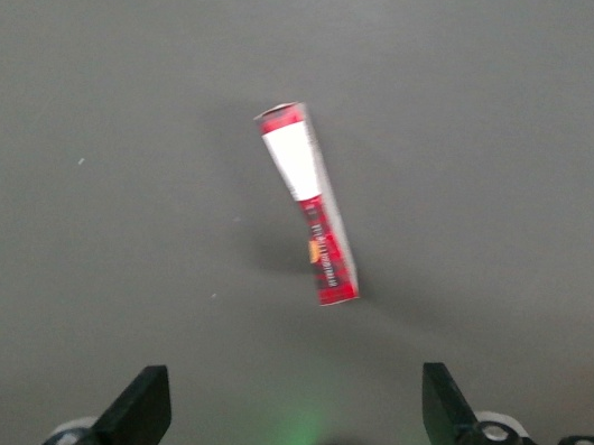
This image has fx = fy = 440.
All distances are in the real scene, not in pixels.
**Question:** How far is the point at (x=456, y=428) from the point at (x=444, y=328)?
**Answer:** 49.1 cm

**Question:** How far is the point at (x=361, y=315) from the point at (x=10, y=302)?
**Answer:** 49.8 cm

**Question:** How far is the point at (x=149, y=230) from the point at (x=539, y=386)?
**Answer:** 56.7 cm

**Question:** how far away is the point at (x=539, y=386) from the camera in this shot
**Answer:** 56.8 cm

